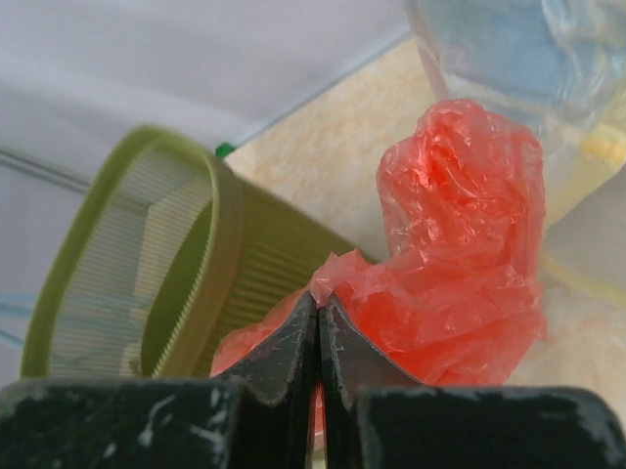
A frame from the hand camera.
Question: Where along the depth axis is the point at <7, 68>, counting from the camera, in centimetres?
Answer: 72.5 cm

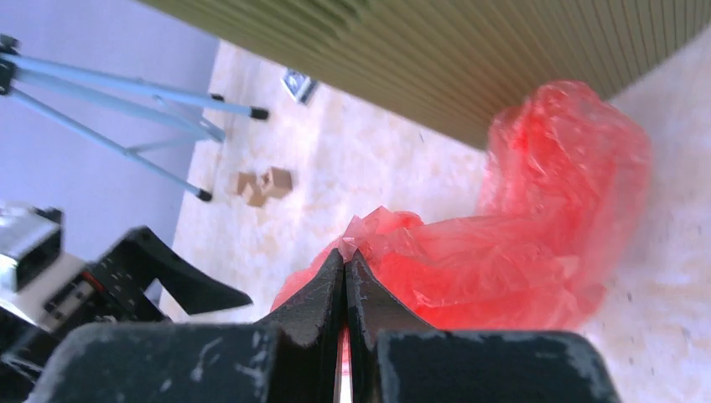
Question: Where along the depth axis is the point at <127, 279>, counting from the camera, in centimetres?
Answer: 31.3 cm

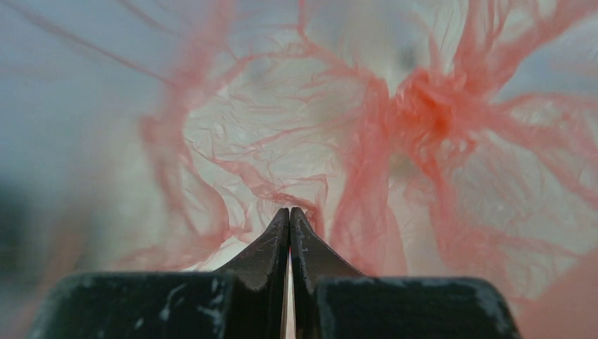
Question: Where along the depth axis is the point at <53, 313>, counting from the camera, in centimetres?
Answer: 3.1 cm

